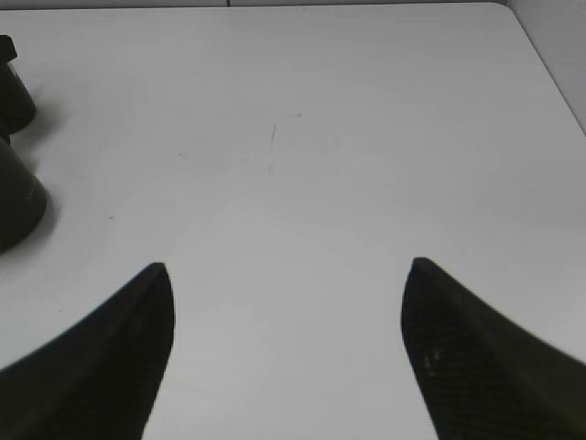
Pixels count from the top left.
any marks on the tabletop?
Yes, there are a few small dark specks and a short thin line toward the upper middle.

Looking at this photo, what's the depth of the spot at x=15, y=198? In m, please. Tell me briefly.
Somewhere near 0.360 m.

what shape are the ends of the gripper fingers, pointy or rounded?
Rounded

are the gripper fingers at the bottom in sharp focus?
No, they look soft and blurry.

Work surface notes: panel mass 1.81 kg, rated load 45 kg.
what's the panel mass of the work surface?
The panel mass is 1.81 kg.

